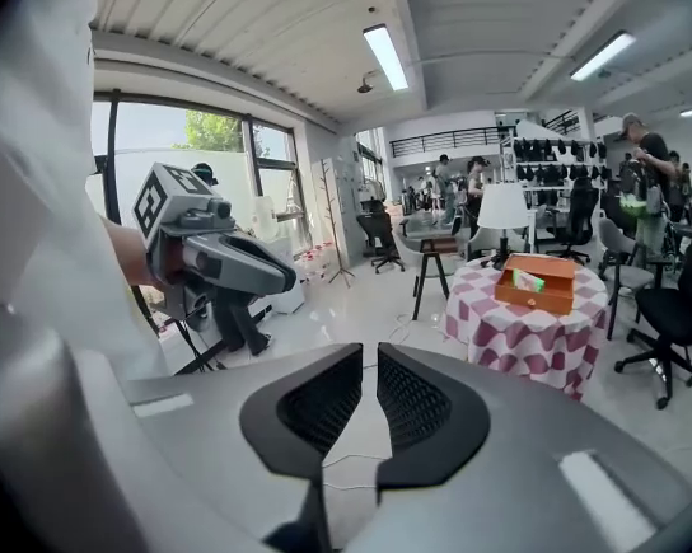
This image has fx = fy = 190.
Between point (x=322, y=256) and the container at (x=534, y=285), what's the distance?
About 2.55 meters

Let me check the distance from point (x=234, y=136) to point (x=352, y=93).
About 1.97 meters

Point (x=313, y=257) is how far from point (x=232, y=337)?
About 1.40 meters

Checking: how far is point (x=352, y=93) from my camera right now?
About 2.30 meters

Measure the straight-line distance from point (x=442, y=343) to point (x=302, y=309).
About 1.58 meters

Say the depth of point (x=442, y=343).
About 1.29 meters

What's the camera depth reading for the container at (x=534, y=285)?
About 0.41 meters

How far is point (x=322, y=256) from me, looking through this camera?
About 2.78 meters

